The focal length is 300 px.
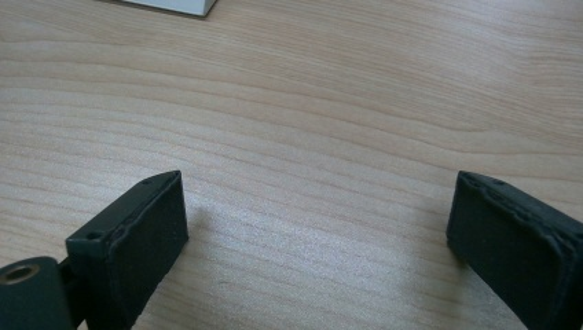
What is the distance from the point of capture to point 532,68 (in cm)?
13.3

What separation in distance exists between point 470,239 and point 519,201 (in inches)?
0.65

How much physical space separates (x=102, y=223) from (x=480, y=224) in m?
0.09

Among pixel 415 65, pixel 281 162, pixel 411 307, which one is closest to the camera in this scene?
pixel 411 307

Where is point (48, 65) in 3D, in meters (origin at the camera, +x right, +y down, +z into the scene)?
(-0.109, -0.046, 0.134)

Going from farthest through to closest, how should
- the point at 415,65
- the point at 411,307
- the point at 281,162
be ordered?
1. the point at 415,65
2. the point at 281,162
3. the point at 411,307

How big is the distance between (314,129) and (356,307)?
0.07 meters

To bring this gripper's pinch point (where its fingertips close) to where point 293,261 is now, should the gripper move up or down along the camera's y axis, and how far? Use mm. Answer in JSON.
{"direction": "down", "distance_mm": 23}

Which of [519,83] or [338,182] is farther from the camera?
[519,83]

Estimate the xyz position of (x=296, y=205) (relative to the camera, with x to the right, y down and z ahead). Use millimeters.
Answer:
(2, 14, 105)

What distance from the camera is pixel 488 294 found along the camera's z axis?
0.09m

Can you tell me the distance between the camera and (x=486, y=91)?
12.7 centimetres

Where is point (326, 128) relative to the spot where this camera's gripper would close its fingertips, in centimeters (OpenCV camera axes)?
(0.5, -2.3, 0.7)

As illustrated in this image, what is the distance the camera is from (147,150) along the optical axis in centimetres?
11.5

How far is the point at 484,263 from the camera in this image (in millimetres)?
74

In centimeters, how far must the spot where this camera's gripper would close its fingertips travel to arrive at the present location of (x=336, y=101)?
3.9

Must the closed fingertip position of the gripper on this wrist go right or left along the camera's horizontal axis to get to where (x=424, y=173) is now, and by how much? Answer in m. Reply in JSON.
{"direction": "right", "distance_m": 0.041}

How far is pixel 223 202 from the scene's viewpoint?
0.345 ft

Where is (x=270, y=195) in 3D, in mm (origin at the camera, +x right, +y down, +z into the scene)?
(-7, 11, 106)

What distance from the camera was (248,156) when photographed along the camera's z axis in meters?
0.11

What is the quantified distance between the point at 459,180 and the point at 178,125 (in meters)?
0.10

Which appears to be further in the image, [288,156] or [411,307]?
[288,156]

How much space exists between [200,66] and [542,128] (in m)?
0.15

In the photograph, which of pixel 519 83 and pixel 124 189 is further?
pixel 519 83

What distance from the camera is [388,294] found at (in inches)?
3.63

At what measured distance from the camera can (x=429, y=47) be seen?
139 millimetres

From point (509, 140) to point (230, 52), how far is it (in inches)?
4.85
